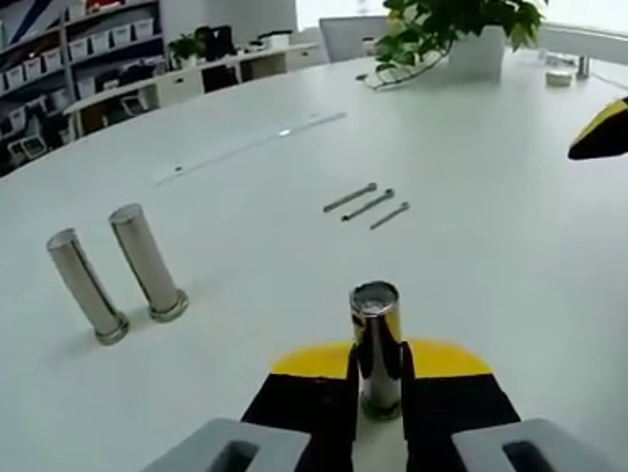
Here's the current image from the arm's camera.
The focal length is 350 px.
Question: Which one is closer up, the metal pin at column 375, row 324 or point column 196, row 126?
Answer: The metal pin at column 375, row 324 is nearer.

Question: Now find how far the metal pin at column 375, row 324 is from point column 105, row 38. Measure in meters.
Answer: About 5.375 metres.

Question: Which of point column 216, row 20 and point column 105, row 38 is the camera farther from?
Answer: Point column 216, row 20, I'd say.

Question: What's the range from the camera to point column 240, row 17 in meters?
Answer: The camera is 4.814 metres from point column 240, row 17.

